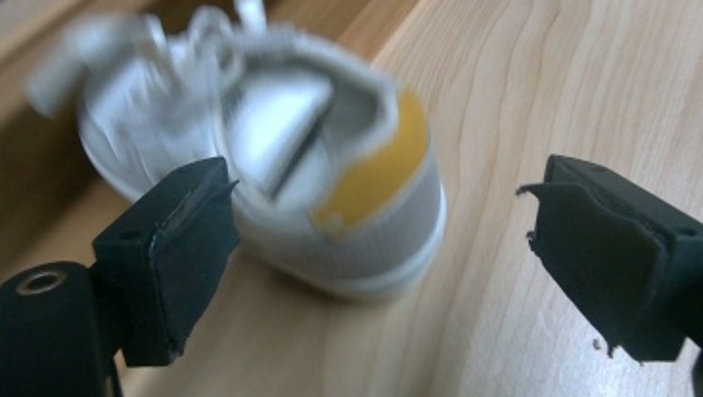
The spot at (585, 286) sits 8.4 cm from the camera.
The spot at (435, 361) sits 14.9 cm from the camera.
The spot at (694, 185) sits 16.7 cm from the camera.
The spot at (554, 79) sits 20.5 cm from the camera.
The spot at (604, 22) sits 22.0 cm from the camera.
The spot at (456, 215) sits 17.6 cm from the camera.
